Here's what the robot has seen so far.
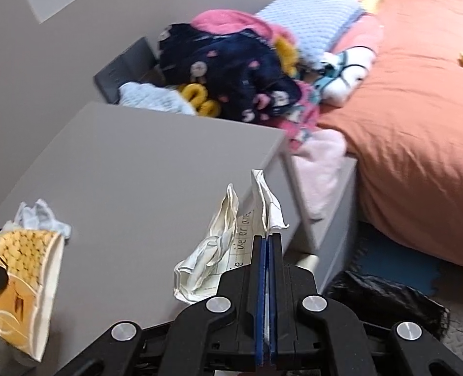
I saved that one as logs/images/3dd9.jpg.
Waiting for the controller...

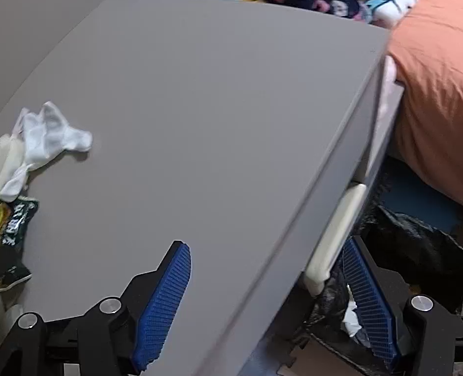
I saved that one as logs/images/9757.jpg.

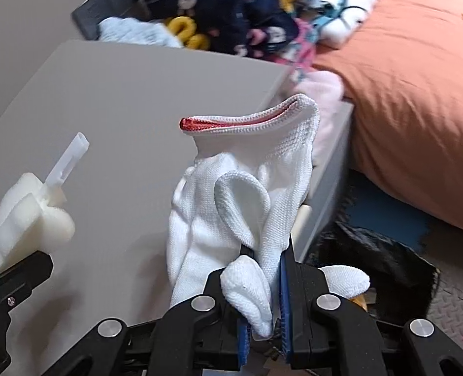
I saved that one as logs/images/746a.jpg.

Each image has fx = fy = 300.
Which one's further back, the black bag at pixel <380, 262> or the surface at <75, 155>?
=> the black bag at pixel <380, 262>
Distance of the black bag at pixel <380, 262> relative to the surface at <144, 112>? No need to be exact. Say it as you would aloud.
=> sixty-four centimetres
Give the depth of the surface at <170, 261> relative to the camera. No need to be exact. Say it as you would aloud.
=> thirteen centimetres
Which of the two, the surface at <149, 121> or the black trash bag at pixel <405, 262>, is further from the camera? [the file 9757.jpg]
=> the black trash bag at pixel <405, 262>
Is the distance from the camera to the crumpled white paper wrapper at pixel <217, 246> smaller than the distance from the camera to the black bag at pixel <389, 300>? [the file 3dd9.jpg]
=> yes
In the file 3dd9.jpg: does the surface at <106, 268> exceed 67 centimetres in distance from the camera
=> no
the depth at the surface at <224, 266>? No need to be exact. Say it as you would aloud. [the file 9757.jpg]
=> nineteen centimetres
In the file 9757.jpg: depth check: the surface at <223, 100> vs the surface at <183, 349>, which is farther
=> the surface at <223, 100>
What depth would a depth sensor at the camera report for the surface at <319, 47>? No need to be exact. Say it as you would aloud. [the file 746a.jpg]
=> sixty-five centimetres
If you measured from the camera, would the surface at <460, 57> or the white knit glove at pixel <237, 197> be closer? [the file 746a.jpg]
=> the white knit glove at pixel <237, 197>
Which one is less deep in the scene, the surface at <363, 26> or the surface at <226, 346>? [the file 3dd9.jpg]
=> the surface at <226, 346>
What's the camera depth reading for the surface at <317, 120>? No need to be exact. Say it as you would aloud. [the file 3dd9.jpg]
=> seventy-two centimetres
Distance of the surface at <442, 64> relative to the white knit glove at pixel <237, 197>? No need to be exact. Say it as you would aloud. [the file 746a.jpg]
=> seventy-two centimetres
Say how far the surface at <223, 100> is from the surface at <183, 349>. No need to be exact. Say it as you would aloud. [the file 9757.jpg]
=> nineteen centimetres
